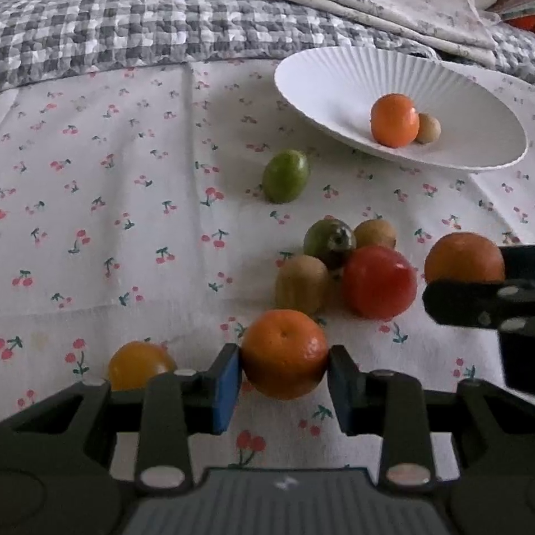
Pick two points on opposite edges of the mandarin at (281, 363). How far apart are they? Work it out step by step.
True size ≈ 3.3 cm
Endpoints: (275, 399), (291, 310)
Size in the image = √((291 - 275)² + (399 - 310)²) = 90 px
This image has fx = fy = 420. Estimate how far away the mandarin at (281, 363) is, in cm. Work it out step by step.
Distance = focal length × true size / size in the image = 420 × 3.3 / 90 = 15.4 cm
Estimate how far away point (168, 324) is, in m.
0.193
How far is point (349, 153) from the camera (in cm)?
31.4
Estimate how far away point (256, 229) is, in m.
0.248
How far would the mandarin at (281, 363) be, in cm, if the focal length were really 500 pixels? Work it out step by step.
Distance = focal length × true size / size in the image = 500 × 3.3 / 90 = 18.3 cm
